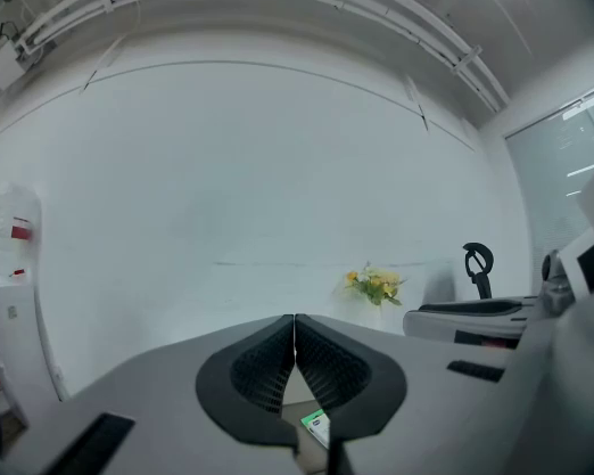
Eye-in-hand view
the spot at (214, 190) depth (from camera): 58.7 cm
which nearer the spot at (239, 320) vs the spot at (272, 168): the spot at (239, 320)
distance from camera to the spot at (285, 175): 66.1 cm
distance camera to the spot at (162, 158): 54.7 cm
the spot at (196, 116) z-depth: 59.8 cm
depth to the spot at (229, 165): 61.1 cm
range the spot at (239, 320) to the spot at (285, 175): 57.1 cm
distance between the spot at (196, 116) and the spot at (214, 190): 38.7 cm
